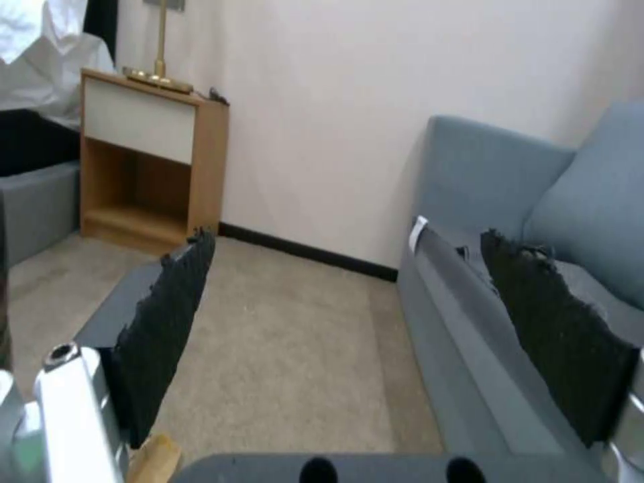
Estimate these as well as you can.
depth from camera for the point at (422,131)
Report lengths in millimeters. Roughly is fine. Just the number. 1372
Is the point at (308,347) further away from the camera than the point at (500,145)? Nope.
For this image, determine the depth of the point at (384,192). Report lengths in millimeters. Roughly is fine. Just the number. 1428
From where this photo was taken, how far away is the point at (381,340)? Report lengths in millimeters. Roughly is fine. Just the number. 1067
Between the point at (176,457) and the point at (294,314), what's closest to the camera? point at (176,457)
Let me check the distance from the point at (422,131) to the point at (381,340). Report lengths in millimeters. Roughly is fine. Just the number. 703
